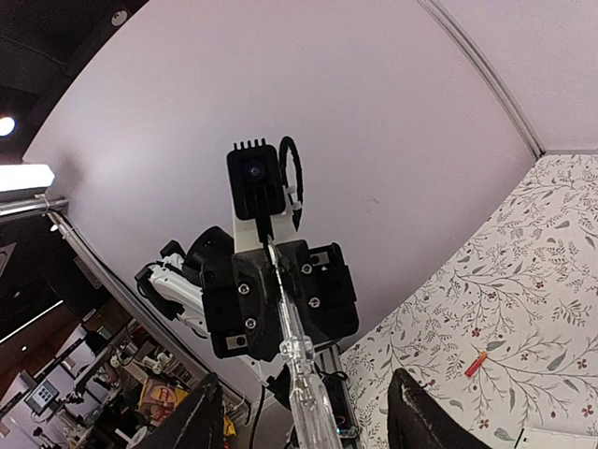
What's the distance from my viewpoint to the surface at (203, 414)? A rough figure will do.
7 cm
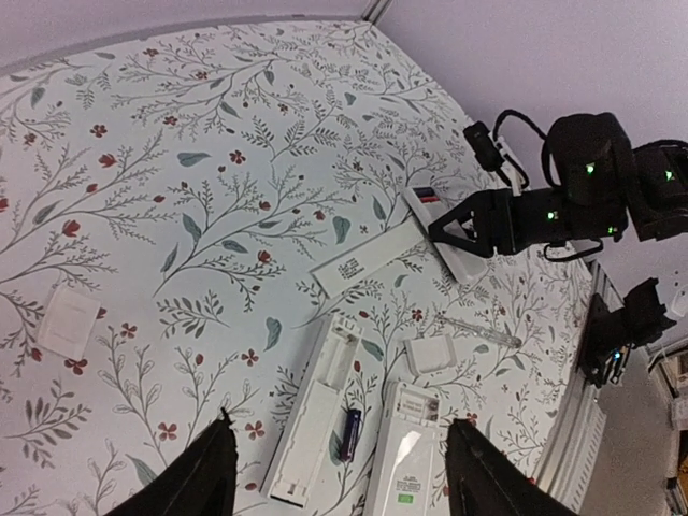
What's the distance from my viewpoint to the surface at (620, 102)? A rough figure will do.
49 cm
